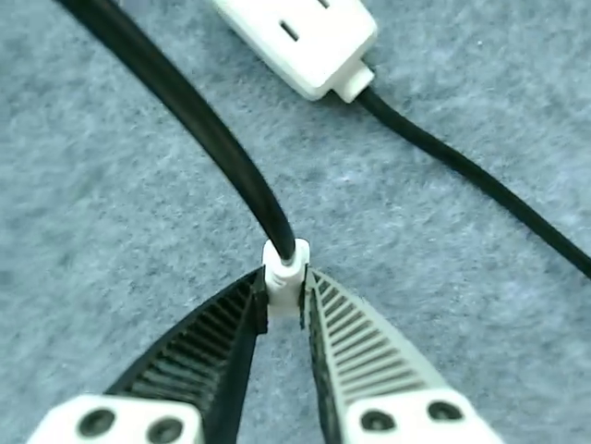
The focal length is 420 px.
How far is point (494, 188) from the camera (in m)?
0.133
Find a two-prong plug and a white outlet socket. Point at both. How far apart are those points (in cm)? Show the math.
Two-prong plug: pixel (283, 266), depth: about 12.0 cm
White outlet socket: pixel (297, 35), depth: about 11.2 cm
Offset in the image plane: about 6.3 cm
Depth offset = 12.0 - 11.2 = 0.8 cm
Straight-line distance = sqrt(offset in the image plane^2 + depth offset^2) = sqrt(6.3^2 + 0.8^2) = 6.4 cm
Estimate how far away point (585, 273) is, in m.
0.136
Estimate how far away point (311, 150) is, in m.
0.135
